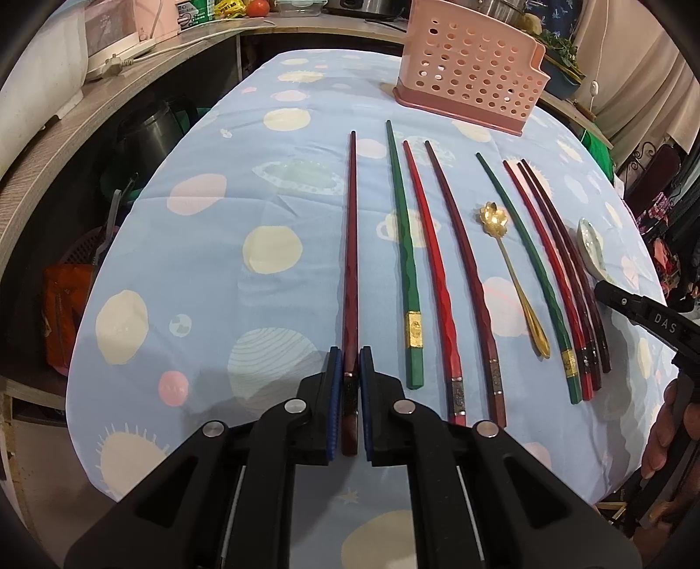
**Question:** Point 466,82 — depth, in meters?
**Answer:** Roughly 0.224 m

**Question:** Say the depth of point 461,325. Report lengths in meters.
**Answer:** Roughly 0.144 m

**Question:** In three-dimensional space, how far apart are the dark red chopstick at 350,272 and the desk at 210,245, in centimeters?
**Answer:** Roughly 8.8 cm

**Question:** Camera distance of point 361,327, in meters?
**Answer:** Roughly 0.137 m

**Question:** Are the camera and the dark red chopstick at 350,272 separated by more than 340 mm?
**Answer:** No

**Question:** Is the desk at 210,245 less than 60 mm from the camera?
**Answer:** No

